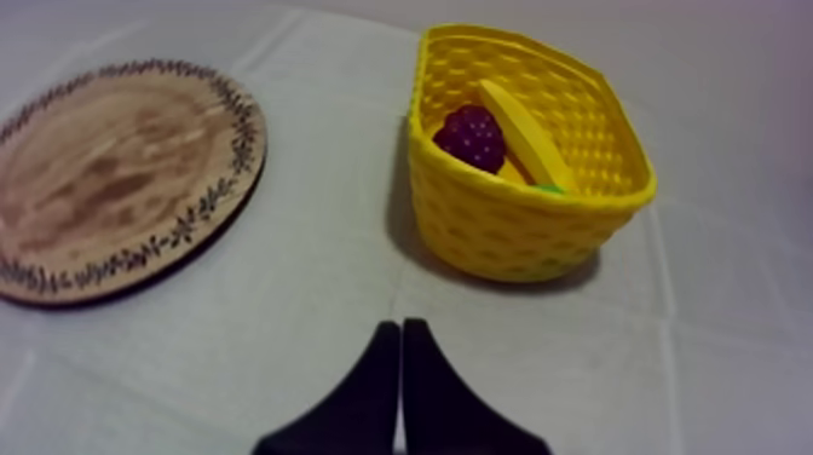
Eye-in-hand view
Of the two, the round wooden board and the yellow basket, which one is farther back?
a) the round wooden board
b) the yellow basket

a

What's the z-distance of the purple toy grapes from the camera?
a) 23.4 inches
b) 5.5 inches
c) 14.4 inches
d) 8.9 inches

c

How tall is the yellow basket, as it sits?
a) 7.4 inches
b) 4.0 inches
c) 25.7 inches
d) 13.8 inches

b

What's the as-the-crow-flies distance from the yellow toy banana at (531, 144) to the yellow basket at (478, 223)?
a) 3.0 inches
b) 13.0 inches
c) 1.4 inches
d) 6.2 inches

d

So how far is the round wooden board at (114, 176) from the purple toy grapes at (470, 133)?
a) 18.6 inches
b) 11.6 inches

b

